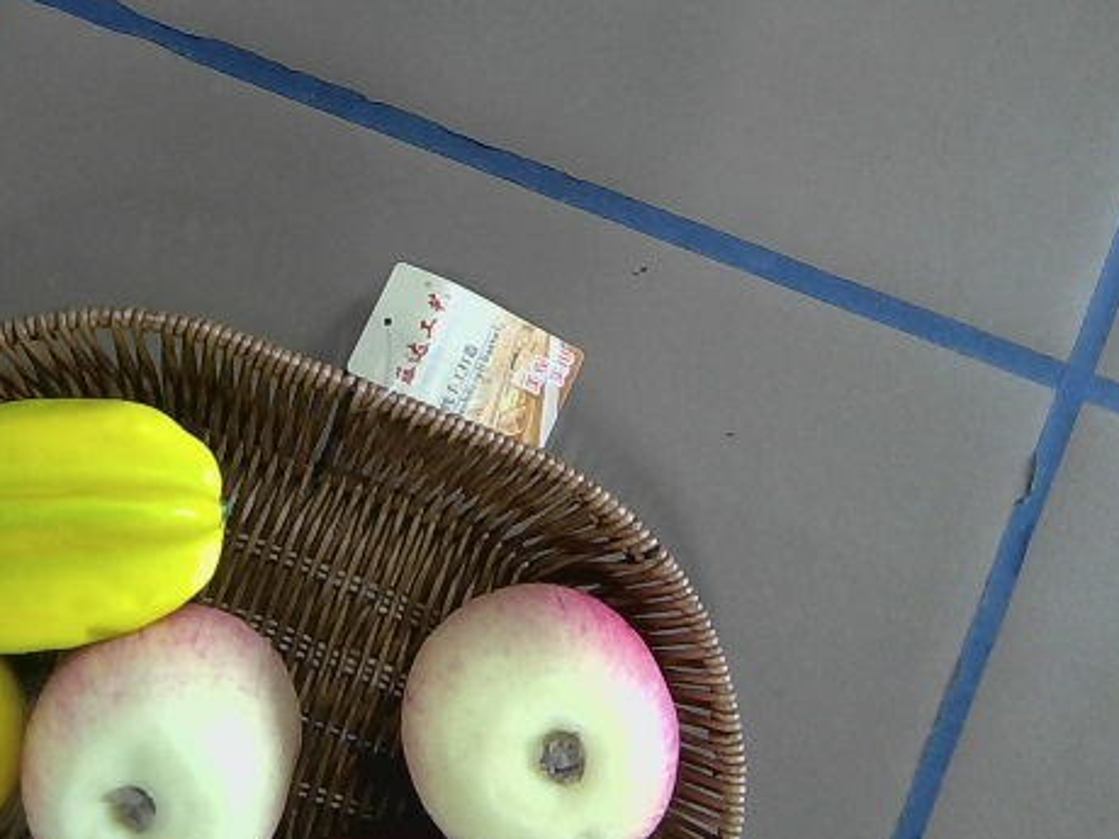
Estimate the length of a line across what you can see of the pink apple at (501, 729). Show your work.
True size ≈ 7.8 cm
Edge pixels: (402, 729), (677, 729)
Apparent size = 677 - 402 = 275 px
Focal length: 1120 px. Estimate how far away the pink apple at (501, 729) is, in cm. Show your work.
Distance = focal length × true size / apparent size = 1120 × 7.8 / 275 = 31.8 cm
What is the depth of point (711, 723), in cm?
35.0
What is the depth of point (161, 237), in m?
0.382
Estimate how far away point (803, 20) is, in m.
0.392
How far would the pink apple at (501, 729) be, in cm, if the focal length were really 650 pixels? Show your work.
Distance = focal length × true size / apparent size = 650 × 7.8 / 275 = 18.4 cm
